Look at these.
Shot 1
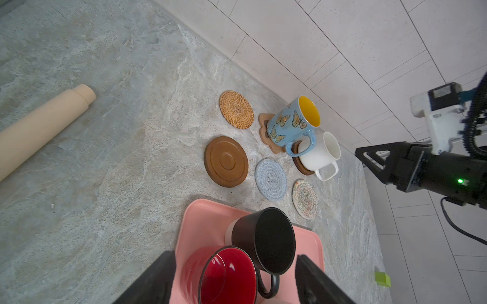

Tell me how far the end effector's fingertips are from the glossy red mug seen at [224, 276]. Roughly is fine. 9 inches
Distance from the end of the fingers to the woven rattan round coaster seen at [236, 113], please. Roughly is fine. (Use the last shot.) 15 inches
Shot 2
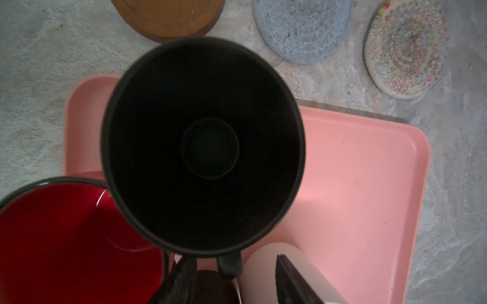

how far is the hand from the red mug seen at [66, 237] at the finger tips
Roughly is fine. 5 inches
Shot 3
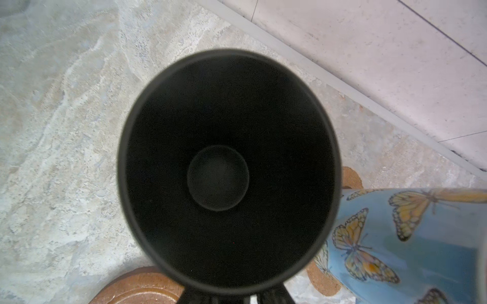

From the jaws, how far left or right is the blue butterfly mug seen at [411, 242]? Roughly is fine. 4 inches to the right
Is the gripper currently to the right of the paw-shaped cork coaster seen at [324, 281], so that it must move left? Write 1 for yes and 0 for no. 0
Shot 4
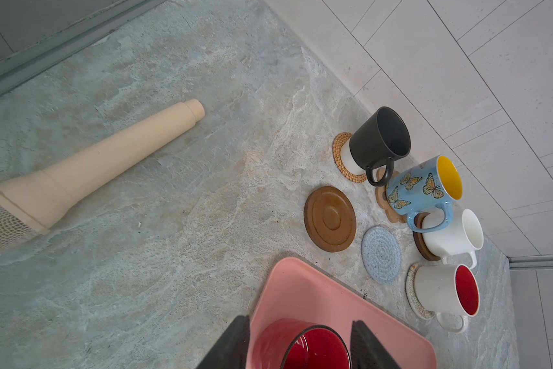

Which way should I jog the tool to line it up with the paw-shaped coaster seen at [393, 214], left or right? right
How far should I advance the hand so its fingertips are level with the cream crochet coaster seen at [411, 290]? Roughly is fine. 10 inches
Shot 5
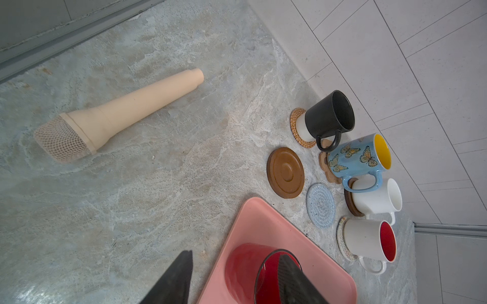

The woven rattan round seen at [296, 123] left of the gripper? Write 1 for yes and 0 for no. 0
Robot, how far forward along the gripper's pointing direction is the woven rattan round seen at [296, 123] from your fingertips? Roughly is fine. 15 inches
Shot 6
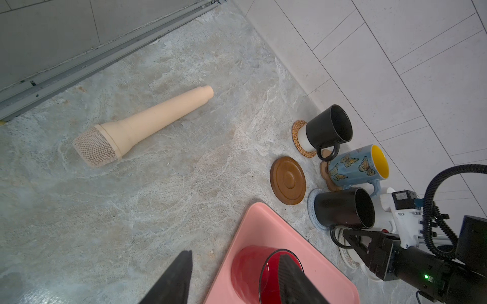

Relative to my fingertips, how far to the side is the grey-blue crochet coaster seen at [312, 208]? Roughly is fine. 8 inches to the right
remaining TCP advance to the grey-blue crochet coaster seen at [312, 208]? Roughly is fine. 11 inches
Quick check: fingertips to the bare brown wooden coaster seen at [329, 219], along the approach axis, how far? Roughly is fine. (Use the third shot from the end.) 11 inches
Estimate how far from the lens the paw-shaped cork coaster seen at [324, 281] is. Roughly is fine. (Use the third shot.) 7 inches
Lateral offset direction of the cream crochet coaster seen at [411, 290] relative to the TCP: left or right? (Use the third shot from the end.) right
